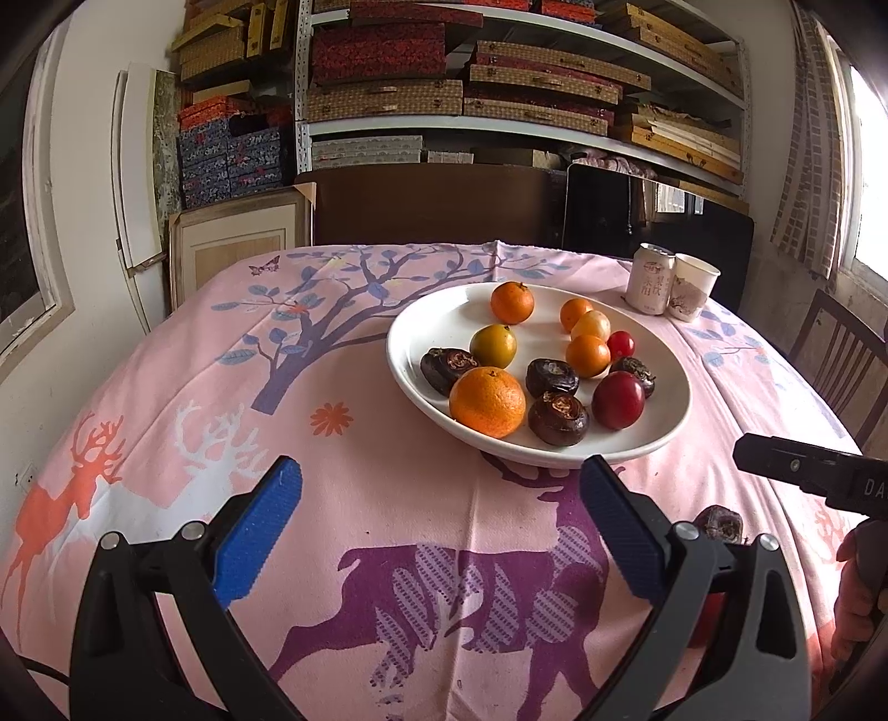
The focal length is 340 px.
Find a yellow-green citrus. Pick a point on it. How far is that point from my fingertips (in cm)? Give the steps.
Where the fingertips would meet: at (438, 453), depth ≈ 13.1 cm
Yellow-green citrus: at (493, 346), depth ≈ 26.0 cm
Ahead = object depth - fingertip depth = 26.0 - 13.1 = 12.9 cm
Right of the fingertips ≈ 4.1 cm
Down from the fingertips ≈ -4.9 cm
Straight-line distance = √(ahead² + right² + down²) = √(12.9² + 4.1² + (-4.9)²) = 14.4 cm
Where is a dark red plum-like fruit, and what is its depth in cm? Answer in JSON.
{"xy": [617, 400], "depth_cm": 20.9}
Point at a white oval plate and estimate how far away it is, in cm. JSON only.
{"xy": [433, 328], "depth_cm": 31.8}
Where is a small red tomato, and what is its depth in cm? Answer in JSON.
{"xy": [620, 344], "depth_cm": 28.6}
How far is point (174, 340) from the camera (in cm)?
30.5
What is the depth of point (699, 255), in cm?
104.3
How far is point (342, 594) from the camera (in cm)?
13.6
